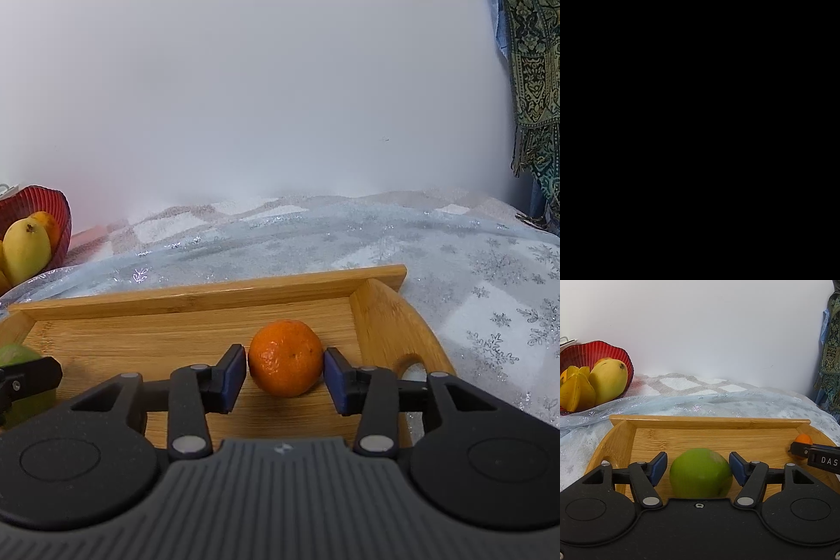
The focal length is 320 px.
is the snowflake-patterned cloth @ (525,302) nearer to camera compared to the orange mandarin @ (286,358)
Reply YES or NO.
Answer:
NO.
depth from camera for the tray @ (185,328)
Answer in inches.
Answer:
8.7 inches.
From the viewpoint of this shot, is point (213,50) under 6.5 inches away? Reply YES or NO.
Answer:
NO.
What's the distance to point (379,268) from the camera position, in inches?
Answer:
8.6 inches.
